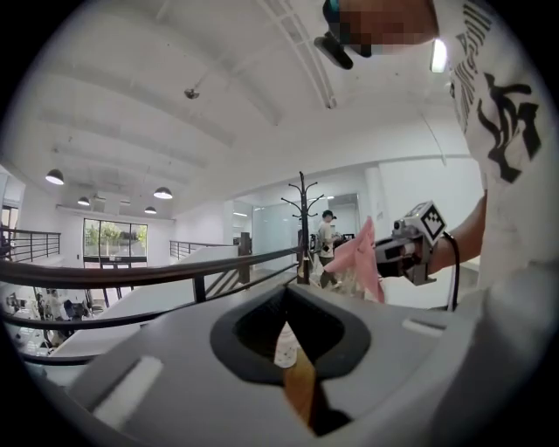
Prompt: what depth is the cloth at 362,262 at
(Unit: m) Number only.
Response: 0.20

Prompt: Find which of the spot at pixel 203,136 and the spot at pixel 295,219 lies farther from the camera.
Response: spot at pixel 295,219

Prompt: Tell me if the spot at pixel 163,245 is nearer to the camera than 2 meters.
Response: no

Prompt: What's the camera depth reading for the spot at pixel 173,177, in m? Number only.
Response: 3.87

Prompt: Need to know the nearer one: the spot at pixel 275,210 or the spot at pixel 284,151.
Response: spot at pixel 284,151

